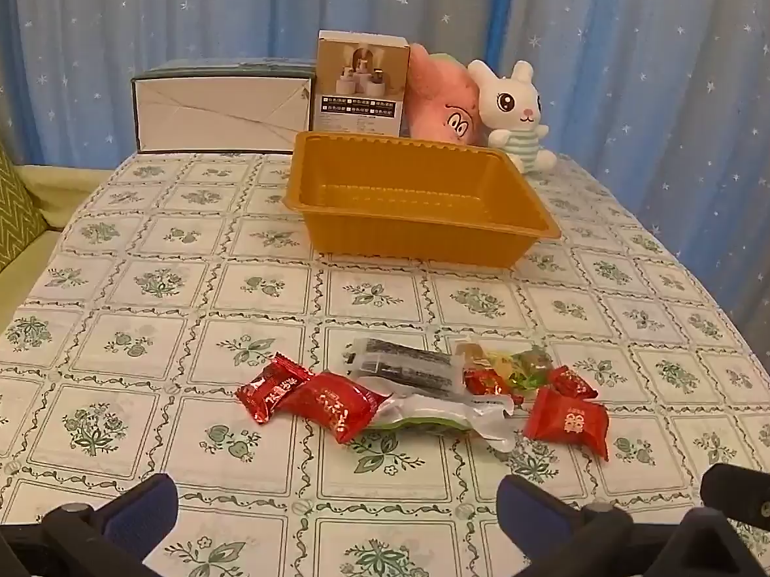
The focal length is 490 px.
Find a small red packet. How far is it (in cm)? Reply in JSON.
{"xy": [273, 390], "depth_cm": 33.5}
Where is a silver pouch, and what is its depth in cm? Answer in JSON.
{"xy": [446, 415], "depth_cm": 31.5}
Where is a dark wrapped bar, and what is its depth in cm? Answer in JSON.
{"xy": [406, 365], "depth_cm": 35.1}
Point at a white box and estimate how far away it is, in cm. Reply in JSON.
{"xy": [222, 114], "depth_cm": 64.3}
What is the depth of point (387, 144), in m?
0.57
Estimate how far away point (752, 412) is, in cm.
36.3
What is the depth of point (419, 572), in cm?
26.0
